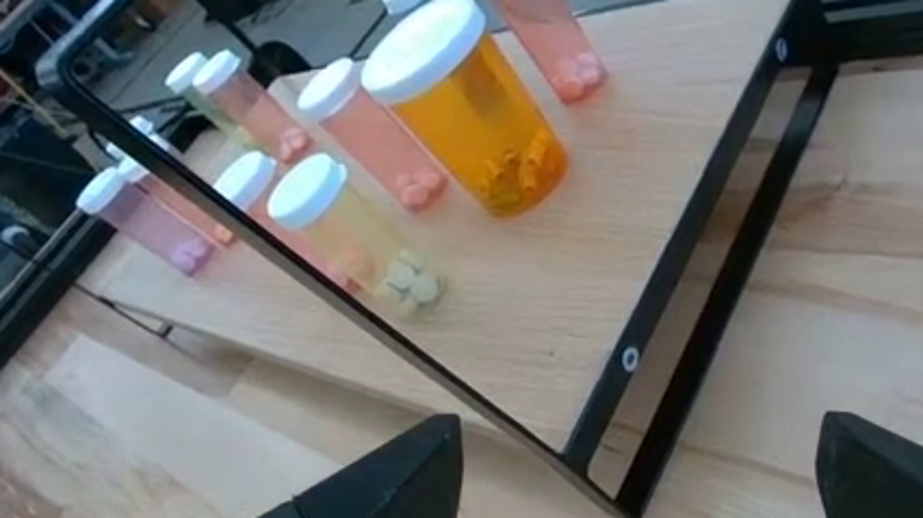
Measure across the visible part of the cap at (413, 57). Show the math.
Real size ≈ 3.9 cm
Opposite edges: (374, 97), (471, 0)
Size in pixels = √((471 − 374)² + (97 − 0)²) = 137 px
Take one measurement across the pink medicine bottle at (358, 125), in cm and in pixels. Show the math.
Real size ≈ 5.6 cm
Opposite edges: (317, 76), (425, 206)
Size in pixels = √((425 − 317)² + (206 − 76)²) = 169 px
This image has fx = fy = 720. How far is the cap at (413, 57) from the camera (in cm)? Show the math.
Depth = focal length × real size ÷ size in pixels = 720 × 3.9 ÷ 137 = 20.5 cm
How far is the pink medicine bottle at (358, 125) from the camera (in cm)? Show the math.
Depth = focal length × real size ÷ size in pixels = 720 × 5.6 ÷ 169 = 23.9 cm
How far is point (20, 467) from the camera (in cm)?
40.8
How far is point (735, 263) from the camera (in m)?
0.249
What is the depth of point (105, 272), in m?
0.518
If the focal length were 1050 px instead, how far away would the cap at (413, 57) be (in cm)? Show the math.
Depth = focal length × real size ÷ size in pixels = 1050 × 3.9 ÷ 137 = 29.9 cm
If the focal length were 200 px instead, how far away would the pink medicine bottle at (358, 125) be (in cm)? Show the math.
Depth = focal length × real size ÷ size in pixels = 200 × 5.6 ÷ 169 = 6.6 cm
